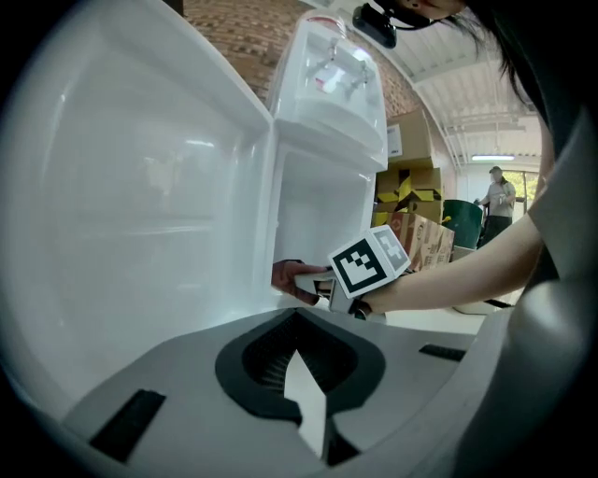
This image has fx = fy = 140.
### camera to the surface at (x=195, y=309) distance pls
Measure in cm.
Approx. 15.4 centimetres.

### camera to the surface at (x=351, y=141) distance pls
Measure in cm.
Approx. 24.3 centimetres.

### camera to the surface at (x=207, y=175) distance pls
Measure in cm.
Approx. 14.4 centimetres.

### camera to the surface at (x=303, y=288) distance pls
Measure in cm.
Approx. 25.1 centimetres.

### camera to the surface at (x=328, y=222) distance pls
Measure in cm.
Approx. 45.6 centimetres.

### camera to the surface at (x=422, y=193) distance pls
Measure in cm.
Approx. 47.3 centimetres.

